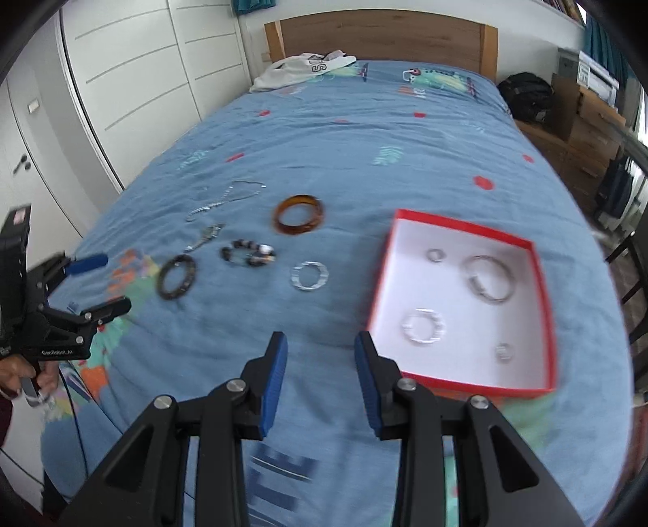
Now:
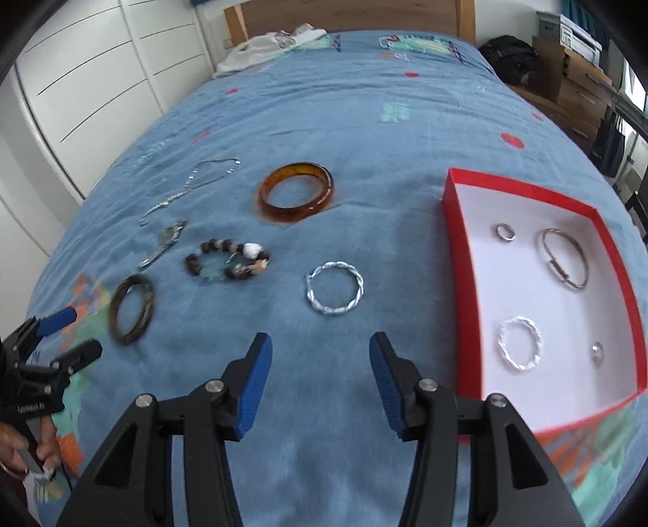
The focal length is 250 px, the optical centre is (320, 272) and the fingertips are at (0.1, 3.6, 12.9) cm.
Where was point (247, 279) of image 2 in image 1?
[259, 266]
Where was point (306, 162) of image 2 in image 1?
[308, 195]
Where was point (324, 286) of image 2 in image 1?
[303, 274]
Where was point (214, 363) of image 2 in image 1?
[231, 312]
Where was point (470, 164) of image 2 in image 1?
[428, 204]
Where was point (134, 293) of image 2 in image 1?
[180, 267]
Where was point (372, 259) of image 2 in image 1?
[333, 263]
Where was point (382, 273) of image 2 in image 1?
[337, 271]
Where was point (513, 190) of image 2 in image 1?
[451, 225]
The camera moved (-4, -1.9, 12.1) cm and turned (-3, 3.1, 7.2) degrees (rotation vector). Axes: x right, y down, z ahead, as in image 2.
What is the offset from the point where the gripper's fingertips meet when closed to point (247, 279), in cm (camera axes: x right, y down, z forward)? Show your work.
In image 1: (259, 266)
Lens distortion: small
Without the rotation = (259, 266) rotated by (3, -3.1, -7.2) degrees = (243, 261)
Disparity in y = 261 - 279 = -18 px
Pixels from centre = 261 - 272 = -11 px
Depth = (focal length * move down - pixels from centre * move ahead) / disparity = (250 * (-1.9) - (-11) * 12.1) / (-18) = (-475 - (-133.1)) / (-18) = -341.9 / (-18) = 19.0 cm
Right of the camera: about -5.7 cm
Down from the camera: about 0.5 cm
From the fingertips = (right, down, depth) - fingertips = (-5.7, 0.5, 19.0) - (0.1, 3.6, 12.9) = (-5.8, -3.1, 6.1) cm
Between the fingers? no
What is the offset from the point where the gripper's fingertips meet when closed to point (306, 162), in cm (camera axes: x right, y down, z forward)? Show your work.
In image 1: (308, 195)
Lens distortion: small
Without the rotation = (308, 195) rotated by (3, -3.1, -7.2) degrees = (283, 183)
Disparity in x = 283 - 306 = -23 px
Pixels from centre = 283 - 320 = -37 px
Depth = (focal length * move right - pixels from centre * move ahead) / disparity = (250 * (-4) - (-37) * 12.1) / (-23) = (-1000 - (-447.7)) / (-23) = -552.3 / (-23) = 24.0 cm
Right of the camera: about -1.4 cm
Down from the camera: about -11.4 cm
From the fingertips = (right, down, depth) - fingertips = (-1.4, -11.4, 24.0) - (0.1, 3.6, 12.9) = (-1.5, -15.0, 11.1) cm
Between the fingers? no
